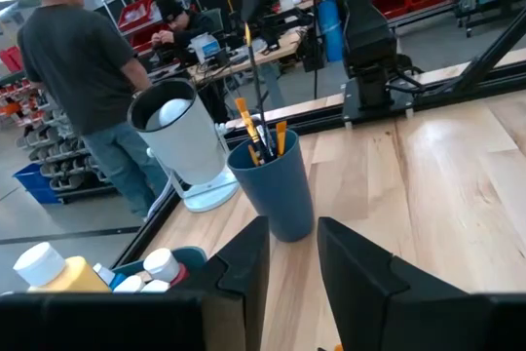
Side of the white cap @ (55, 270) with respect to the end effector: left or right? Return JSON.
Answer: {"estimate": "left"}
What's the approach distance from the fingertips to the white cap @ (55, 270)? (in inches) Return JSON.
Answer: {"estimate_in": 4.2}
